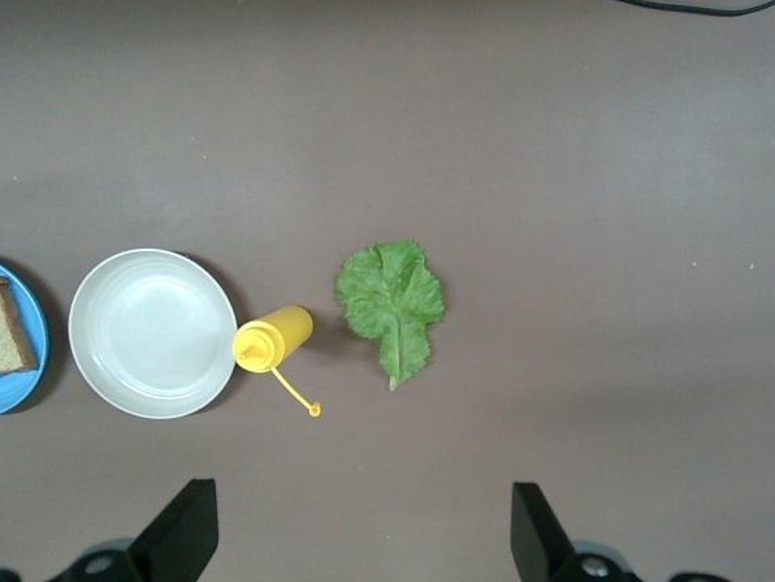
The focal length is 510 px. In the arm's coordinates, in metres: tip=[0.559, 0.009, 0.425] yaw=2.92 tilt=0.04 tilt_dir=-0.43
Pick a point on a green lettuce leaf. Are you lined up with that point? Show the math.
Green lettuce leaf: at (392, 304)
Spot straight below the gripper: (404, 324)
Gap right in the image ≈ -0.014 m
Gap up in the image ≈ 0.024 m
Image right, in the arm's axes = (cos(yaw), sin(yaw)) = (cos(2.92), sin(2.92)) = (-0.976, 0.220)
Image up, in the arm's axes = (-sin(yaw), cos(yaw)) = (-0.220, -0.976)
Move = gap right × image right + gap up × image up = -0.014 × (-0.976, 0.220) + 0.024 × (-0.220, -0.976) = (0.008, -0.027) m
Goal = tip + move = (0.559, 0.009) + (0.008, -0.027) = (0.567, -0.018) m
Distance to move = √(0.008² + (-0.027)²) = 0.028 m
Lined up (within 0.02 m)? 0.028 ≥ 0.02, so no
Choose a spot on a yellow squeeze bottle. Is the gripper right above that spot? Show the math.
Yellow squeeze bottle: at (272, 341)
Spot straight below the gripper: (404, 324)
Gap right in the image ≈ -0.113 m
Gap up in the image ≈ 0.003 m
Image right, in the arm's axes = (cos(yaw), sin(yaw)) = (cos(2.92), sin(2.92)) = (-0.976, 0.220)
Image up, in the arm's axes = (-sin(yaw), cos(yaw)) = (-0.220, -0.976)
Move = gap right × image right + gap up × image up = -0.113 × (-0.976, 0.220) + 0.003 × (-0.220, -0.976) = (0.110, -0.028) m
Goal = tip + move = (0.559, 0.009) + (0.110, -0.028) = (0.669, -0.019) m
Distance to move = √(0.110² + (-0.028)²) = 0.114 m
Lined up (within 0.02 m)? 0.114 ≥ 0.02, so no
